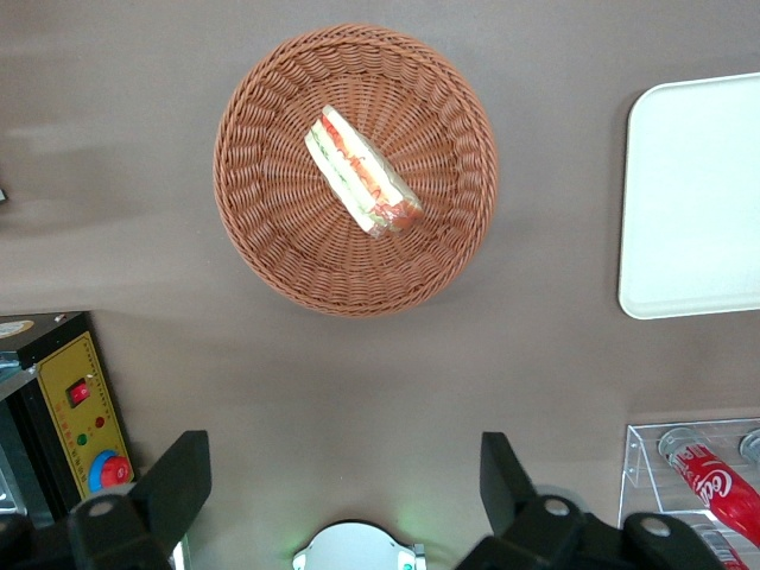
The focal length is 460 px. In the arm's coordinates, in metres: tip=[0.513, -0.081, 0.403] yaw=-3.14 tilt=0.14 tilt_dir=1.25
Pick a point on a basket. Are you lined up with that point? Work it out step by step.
Basket: pixel (401, 95)
Going straight down, the gripper lands at: (385, 238)
Error right in the image ≈ 0.018 m
Error up in the image ≈ 0.153 m
Image right, in the arm's axes = (cos(yaw), sin(yaw)) = (cos(-3.14), sin(-3.14)) = (-1.000, -0.002)
Image up, in the arm's axes = (-sin(yaw), cos(yaw)) = (0.002, -1.000)
Move = error right × image right + error up × image up = 0.018 × (-1.000, -0.002) + 0.153 × (0.002, -1.000) = (-0.018, -0.153) m
New position = tip + move = (0.513, -0.081) + (-0.018, -0.153) = (0.495, -0.234) m
Length of the move = √((-0.018)² + (-0.153)²) = 0.154 m
Lined up (within 0.02 m)? 0.154 ≥ 0.02, so no
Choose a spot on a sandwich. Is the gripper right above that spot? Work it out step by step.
Sandwich: pixel (362, 178)
Going straight down, the gripper lands at: (385, 238)
Error right in the image ≈ -0.017 m
Error up in the image ≈ 0.073 m
Image right, in the arm's axes = (cos(yaw), sin(yaw)) = (cos(-3.14), sin(-3.14)) = (-1.000, -0.002)
Image up, in the arm's axes = (-sin(yaw), cos(yaw)) = (0.002, -1.000)
Move = error right × image right + error up × image up = -0.017 × (-1.000, -0.002) + 0.073 × (0.002, -1.000) = (0.017, -0.073) m
New position = tip + move = (0.513, -0.081) + (0.017, -0.073) = (0.530, -0.154) m
Length of the move = √(0.017² + (-0.073)²) = 0.075 m
Lined up (within 0.02 m)? 0.075 ≥ 0.02, so no
